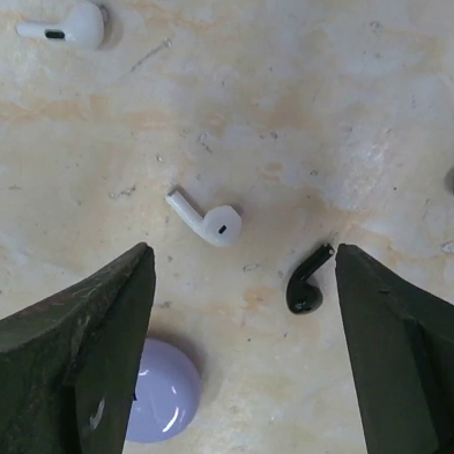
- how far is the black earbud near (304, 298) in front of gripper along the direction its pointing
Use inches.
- around 0.3 in
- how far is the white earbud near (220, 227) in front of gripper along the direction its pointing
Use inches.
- around 1.1 in
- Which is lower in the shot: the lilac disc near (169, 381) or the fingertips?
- the lilac disc near (169, 381)
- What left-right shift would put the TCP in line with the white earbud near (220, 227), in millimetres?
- left by 13 mm
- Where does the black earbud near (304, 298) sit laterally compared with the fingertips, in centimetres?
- right by 2.3 cm
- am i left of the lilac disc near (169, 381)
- no
